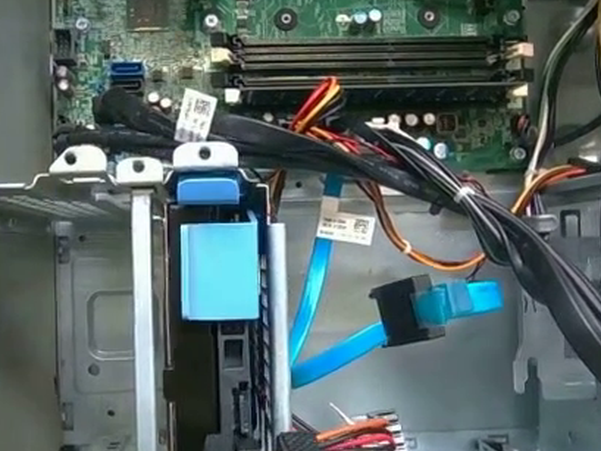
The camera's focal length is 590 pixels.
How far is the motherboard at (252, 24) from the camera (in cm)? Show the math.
Real span ≈ 24.4 cm
Endpoints: (53, 24), (523, 24)
Span in the image = 523 - 53 = 470 px
Depth = focal length · real span / span in the image = 590 · 24.4 / 470 = 30.6 cm
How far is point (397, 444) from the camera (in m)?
0.181
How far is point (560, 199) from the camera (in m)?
0.270
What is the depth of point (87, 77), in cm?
29.8
